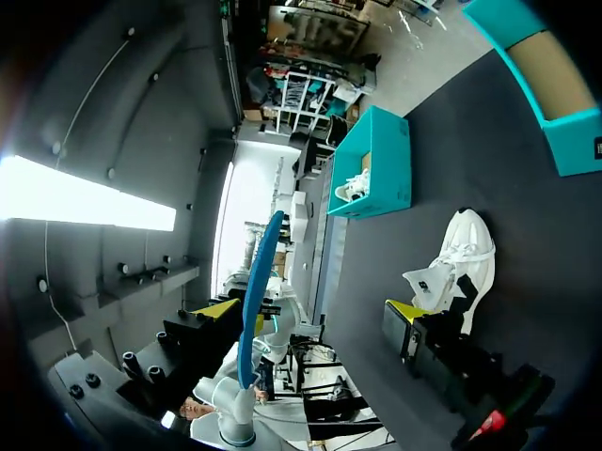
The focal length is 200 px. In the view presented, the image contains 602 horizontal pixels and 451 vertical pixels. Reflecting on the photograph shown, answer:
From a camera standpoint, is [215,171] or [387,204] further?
[215,171]

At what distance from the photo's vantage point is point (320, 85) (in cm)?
270.0

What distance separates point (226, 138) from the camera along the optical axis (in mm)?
4472

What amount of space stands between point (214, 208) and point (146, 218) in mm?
3113

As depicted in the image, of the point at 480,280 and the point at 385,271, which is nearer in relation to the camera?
the point at 480,280

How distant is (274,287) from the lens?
447.6 cm

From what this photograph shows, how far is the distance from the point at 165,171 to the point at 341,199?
11.969ft

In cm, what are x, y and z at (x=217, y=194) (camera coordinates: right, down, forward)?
(-239.7, -93.9, 446.6)

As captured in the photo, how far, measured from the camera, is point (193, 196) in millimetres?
4207

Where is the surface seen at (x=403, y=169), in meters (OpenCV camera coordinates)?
(0.251, -0.174, 0.497)

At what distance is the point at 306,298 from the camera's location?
1659mm

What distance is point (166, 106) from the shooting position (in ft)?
7.024

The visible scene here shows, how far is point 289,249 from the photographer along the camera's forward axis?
4.547 m

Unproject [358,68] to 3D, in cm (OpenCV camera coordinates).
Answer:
(74.0, -269.0, 236.2)

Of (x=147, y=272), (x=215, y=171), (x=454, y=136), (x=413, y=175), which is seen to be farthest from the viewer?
(x=215, y=171)

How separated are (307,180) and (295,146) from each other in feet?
3.072

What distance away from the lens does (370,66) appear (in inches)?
94.30

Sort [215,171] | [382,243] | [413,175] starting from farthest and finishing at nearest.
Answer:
[215,171], [382,243], [413,175]

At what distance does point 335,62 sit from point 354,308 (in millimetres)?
3492

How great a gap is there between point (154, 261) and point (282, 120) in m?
4.259

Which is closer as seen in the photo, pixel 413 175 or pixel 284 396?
pixel 413 175

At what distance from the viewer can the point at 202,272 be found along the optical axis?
437.8 centimetres

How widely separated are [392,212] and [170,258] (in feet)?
14.558
